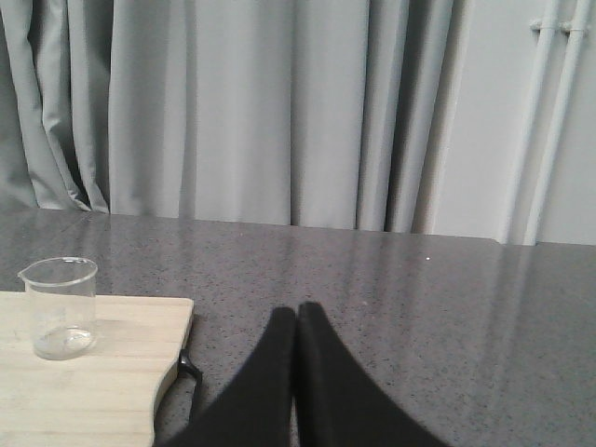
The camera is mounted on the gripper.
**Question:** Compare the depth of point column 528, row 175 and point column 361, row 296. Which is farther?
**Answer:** Point column 528, row 175

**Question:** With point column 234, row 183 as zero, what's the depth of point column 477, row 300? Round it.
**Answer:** Roughly -21 cm

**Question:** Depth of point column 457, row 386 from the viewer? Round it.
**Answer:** Roughly 38 cm

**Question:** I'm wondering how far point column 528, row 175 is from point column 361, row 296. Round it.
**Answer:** Roughly 42 cm

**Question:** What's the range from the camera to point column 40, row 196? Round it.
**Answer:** Roughly 75 cm

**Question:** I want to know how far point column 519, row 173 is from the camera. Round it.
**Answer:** Roughly 76 cm

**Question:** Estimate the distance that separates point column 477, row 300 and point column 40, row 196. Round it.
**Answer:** Roughly 68 cm

